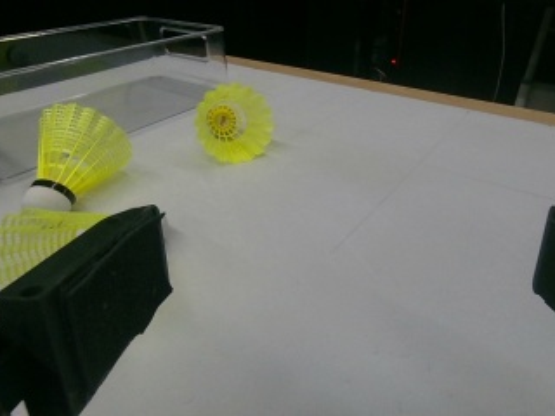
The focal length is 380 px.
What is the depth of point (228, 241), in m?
0.232
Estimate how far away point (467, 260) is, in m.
0.219
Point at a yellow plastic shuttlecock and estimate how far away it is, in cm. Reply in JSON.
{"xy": [233, 122], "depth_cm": 32.9}
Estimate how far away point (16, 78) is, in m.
0.266
